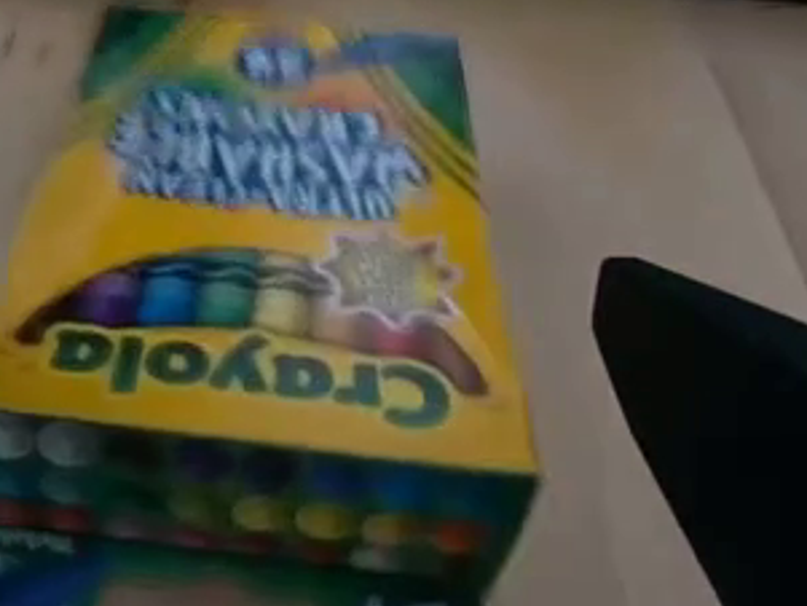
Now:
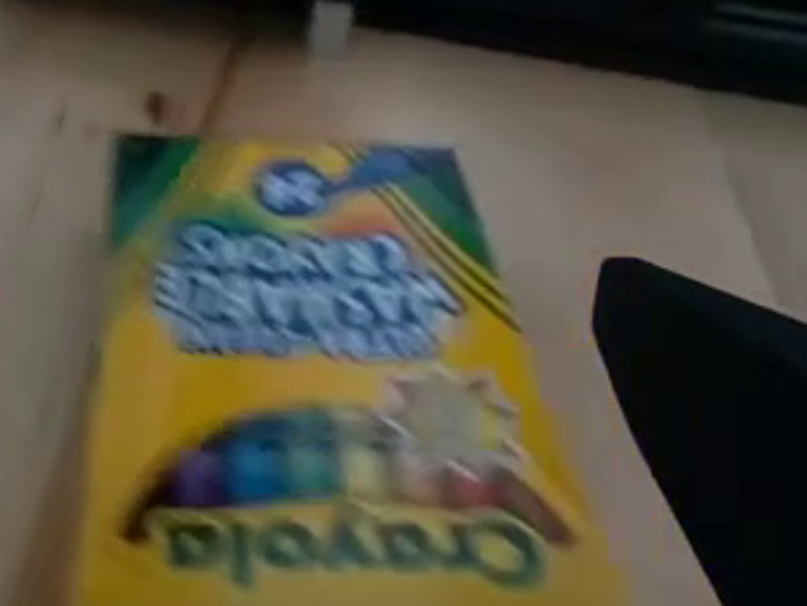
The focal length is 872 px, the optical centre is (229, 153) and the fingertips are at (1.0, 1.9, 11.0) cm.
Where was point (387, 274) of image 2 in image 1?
[356, 144]
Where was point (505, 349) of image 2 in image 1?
[463, 220]
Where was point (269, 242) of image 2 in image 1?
[240, 106]
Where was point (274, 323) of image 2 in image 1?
[228, 176]
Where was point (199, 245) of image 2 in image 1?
[167, 103]
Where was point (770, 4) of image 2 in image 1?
out of view
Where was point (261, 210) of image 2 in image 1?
[238, 78]
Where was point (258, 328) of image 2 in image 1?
[210, 179]
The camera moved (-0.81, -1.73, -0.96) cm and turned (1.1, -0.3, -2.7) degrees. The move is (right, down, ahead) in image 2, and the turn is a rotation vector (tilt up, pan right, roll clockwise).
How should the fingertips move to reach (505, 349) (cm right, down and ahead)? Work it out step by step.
Same point in image 1: (463, 220)
Lens distortion: small
With the camera's turn undone = (463, 220) rotated by (-1.1, 0.3, 2.7) degrees = (464, 248)
Parallax in y = 248 - 349 = -101 px
Pixels from centre = 248 - 153 = 95 px
Depth = (focal length × move down - pixels from centre × move ahead) / parallax = (872 × (-1.73) - 95 × (-0.96)) / (-101) = (-1508.56 - (-91.2)) / (-101) = -1417.36 / (-101) = 14.0 cm
Right of the camera = (x - centre x) × depth / focal length = (505 - 229) × 14.0 / 872 = 4.4 cm
Down from the camera = (y - centre y) × depth / focal length = (349 - 153) × 14.0 / 872 = 3.1 cm
Offset = (right, down, depth) - fingertips = (4.4, 3.1, 14.0) - (1.0, 1.9, 11.0) = (3.4, 1.2, 3.0) cm
If I closed now, would that point be between the fingertips? no
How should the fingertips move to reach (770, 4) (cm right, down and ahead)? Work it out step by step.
Same point in image 1: out of view, so can't triangulate
Estimated depth ≈ 27.5 cm
Right of the camera ≈ 17.3 cm
Down from the camera ≈ -4.8 cm
Offset = (right, down, depth) - fingertips = (17.3, -4.8, 27.5) - (1.0, 1.9, 11.0) = (16.3, -6.7, 16.5) cm
If I closed now, would that point be between the fingertips? no
